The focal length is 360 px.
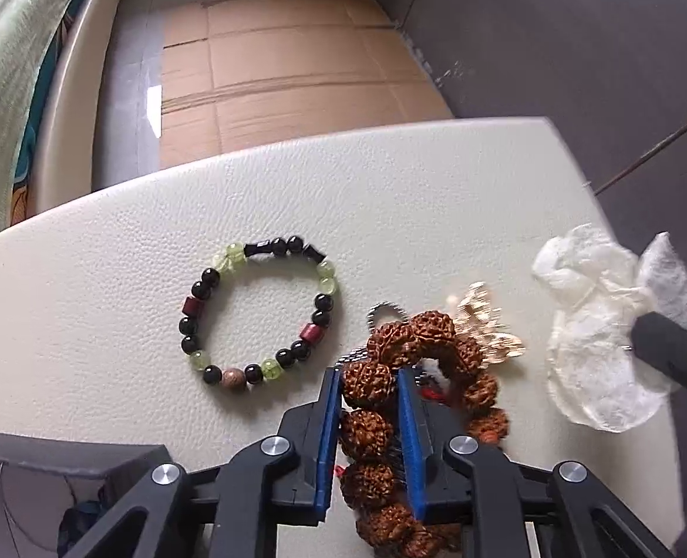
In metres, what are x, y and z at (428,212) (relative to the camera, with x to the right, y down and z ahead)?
(0.043, -0.034, 0.177)

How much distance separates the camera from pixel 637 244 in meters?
0.45

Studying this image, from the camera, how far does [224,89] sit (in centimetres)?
72.5

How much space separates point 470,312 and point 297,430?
0.11m

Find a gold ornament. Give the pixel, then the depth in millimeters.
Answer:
(490,322), 165 millimeters

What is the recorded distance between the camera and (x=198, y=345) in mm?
135

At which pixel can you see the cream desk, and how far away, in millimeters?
(73, 322), 126 millimeters

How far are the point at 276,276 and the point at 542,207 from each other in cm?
16.1

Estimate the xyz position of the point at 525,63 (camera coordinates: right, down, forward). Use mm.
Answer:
(356, -437, 561)

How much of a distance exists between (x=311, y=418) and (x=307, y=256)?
0.08 metres

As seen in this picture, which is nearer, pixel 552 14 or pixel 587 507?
pixel 587 507

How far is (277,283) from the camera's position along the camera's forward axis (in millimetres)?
152

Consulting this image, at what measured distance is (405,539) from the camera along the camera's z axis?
0.10 meters

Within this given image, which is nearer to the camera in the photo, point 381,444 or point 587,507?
point 587,507

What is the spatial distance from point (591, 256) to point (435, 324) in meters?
0.07

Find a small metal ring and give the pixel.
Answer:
[387, 313]

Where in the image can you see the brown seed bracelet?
[366, 435]

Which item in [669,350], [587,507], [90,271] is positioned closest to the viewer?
[587,507]

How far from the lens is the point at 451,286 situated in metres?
0.17

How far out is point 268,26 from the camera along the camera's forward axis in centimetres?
82.7

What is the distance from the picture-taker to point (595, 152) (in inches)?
19.23
